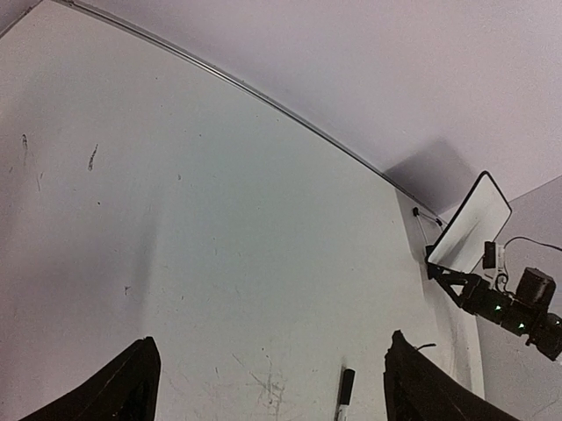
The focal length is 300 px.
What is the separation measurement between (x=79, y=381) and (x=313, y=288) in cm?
25.1

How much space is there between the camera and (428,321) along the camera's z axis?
477 mm

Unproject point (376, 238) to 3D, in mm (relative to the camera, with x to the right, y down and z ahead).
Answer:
(166, 53, 461)

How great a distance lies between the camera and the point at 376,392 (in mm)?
316

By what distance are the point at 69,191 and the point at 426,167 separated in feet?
2.174

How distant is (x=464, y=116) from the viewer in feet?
1.567

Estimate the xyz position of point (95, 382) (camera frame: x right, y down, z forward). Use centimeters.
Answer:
(-4.7, 4.7, 5.9)

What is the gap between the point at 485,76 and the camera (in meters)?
0.394

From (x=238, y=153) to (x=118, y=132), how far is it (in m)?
0.139

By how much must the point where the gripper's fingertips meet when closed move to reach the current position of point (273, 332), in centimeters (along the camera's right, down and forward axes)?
(0.0, 6.9, 17.2)

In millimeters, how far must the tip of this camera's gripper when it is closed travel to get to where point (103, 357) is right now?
148

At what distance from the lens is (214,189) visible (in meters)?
0.294

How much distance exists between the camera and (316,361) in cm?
28.1

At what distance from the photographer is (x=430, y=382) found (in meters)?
0.061

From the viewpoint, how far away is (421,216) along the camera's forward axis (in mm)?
656

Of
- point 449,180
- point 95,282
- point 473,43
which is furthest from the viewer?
point 449,180

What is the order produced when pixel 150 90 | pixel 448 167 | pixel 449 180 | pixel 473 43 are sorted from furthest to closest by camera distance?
1. pixel 449 180
2. pixel 448 167
3. pixel 473 43
4. pixel 150 90

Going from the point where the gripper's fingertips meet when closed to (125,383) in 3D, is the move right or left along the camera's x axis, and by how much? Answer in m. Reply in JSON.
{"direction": "left", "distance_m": 0.042}

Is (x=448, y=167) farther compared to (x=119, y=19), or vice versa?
(x=448, y=167)

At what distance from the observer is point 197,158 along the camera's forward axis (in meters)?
0.295

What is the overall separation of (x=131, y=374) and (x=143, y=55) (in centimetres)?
34.2

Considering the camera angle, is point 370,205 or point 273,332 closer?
point 273,332

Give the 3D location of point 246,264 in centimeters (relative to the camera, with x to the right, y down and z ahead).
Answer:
(-2.6, 5.6, 28.0)

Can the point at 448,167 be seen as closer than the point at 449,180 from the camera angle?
Yes

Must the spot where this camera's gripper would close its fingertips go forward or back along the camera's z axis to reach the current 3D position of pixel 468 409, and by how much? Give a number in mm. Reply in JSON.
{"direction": "back", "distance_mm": 46}

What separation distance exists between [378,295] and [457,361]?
35.5 cm

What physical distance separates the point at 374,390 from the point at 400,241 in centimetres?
28.7
